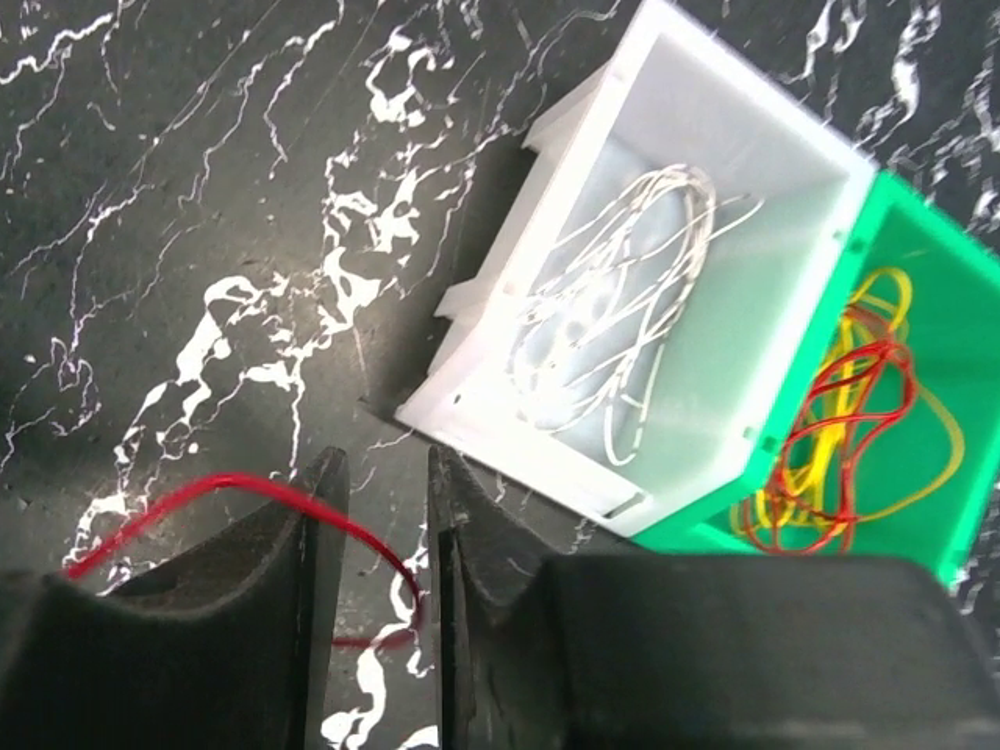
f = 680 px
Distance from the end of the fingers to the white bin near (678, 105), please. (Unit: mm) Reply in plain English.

Roughly 218 mm.

